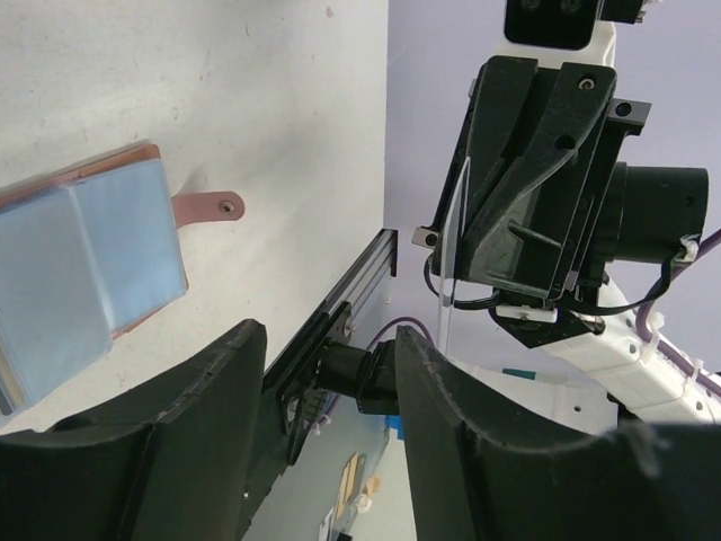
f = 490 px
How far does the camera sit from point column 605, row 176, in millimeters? Looks like 229 mm.
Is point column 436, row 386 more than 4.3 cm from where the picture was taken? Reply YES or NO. YES.
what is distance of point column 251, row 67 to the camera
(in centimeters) It's about 38.0 cm away.
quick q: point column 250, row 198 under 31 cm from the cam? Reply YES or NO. NO.
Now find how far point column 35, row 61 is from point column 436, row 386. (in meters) They're about 0.241 m apart.
